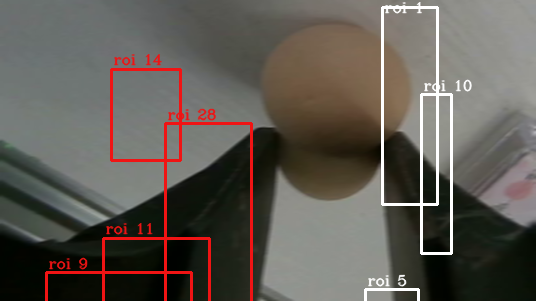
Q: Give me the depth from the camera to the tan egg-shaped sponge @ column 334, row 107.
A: 5.0 inches
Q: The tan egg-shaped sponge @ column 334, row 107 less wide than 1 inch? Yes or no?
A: no
